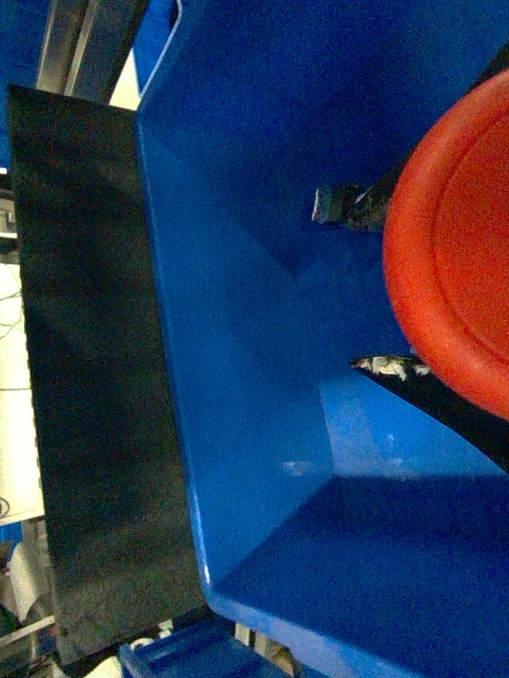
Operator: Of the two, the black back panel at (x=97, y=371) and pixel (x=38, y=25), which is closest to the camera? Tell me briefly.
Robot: Should be the black back panel at (x=97, y=371).
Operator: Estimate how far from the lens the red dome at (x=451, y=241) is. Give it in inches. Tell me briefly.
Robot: Looks like 2.6 inches.
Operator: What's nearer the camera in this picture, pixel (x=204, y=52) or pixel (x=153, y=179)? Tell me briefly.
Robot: pixel (x=204, y=52)
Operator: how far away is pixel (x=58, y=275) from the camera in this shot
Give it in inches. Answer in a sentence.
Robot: The depth is 14.9 inches.
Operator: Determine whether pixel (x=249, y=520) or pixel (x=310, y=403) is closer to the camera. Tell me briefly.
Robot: Should be pixel (x=249, y=520).
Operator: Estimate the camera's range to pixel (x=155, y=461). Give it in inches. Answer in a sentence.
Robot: I'd estimate 15.1 inches.
